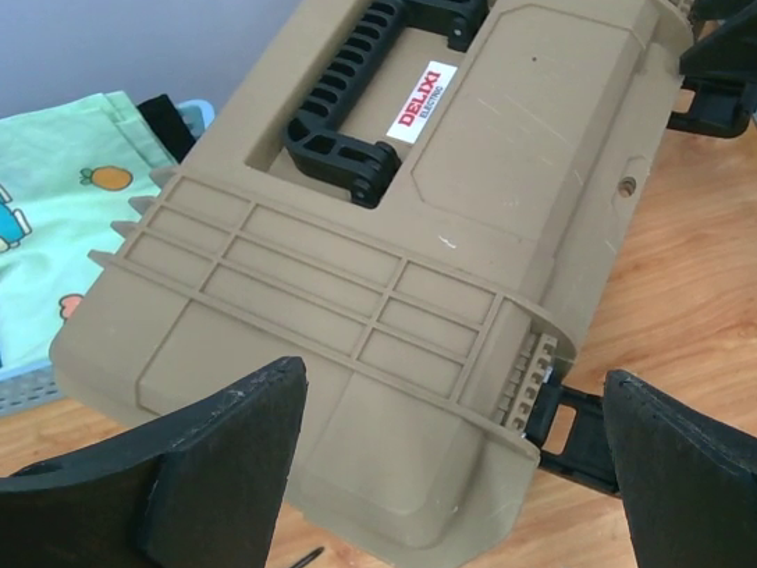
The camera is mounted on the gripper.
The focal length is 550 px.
Query: Measuring in pixels up from the bottom edge of the photo, is the black latch at [586, 464] at a lesser height than the white label at [415, 113]?
1. no 2. yes
Result: 2.
Query: In a per-half count of items, which half's total, left or right, does the black latch at [586, 464] add to?
1. right 2. left
Result: 1.
Query: If the items were listed from top to bottom as they appear in the image, would the white label at [415, 113] come before the black recessed handle at [443, 9]?
1. no 2. yes
Result: 1.
Query: Should the camera pan right to bring the black latch at [586, 464] to the centre of the shot?
1. yes 2. no
Result: 1.
